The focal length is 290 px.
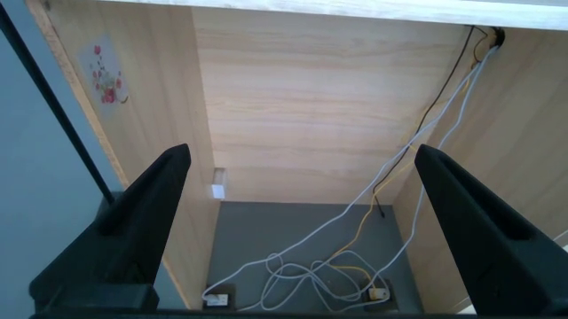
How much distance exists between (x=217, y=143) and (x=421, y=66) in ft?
2.090

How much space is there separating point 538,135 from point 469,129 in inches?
7.63

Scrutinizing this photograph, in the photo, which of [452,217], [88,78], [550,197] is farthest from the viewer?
[550,197]

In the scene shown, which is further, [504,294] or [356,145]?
[356,145]

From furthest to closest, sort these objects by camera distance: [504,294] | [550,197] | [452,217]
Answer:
[550,197], [452,217], [504,294]

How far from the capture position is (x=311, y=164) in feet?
3.492

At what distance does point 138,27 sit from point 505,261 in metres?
0.491

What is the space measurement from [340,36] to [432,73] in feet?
0.936

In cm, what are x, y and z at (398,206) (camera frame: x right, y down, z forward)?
(44.2, 15.3, 119.1)

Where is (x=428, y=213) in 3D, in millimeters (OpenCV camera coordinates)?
(472, 155, 1006)

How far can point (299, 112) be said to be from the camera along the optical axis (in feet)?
2.977

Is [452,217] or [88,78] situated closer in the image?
[452,217]

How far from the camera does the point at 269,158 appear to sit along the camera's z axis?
3.392 feet

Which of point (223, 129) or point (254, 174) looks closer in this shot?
point (223, 129)

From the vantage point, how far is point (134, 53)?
419 millimetres

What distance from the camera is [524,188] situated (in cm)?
66.1

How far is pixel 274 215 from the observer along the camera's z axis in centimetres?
117.1

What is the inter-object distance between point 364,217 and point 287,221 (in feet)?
1.001

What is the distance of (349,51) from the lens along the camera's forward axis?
77.7 cm

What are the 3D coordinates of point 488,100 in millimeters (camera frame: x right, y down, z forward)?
(504, -167, 756)

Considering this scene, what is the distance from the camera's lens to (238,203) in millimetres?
1188

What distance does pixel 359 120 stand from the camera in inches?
36.85

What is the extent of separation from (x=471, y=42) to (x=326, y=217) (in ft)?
2.391
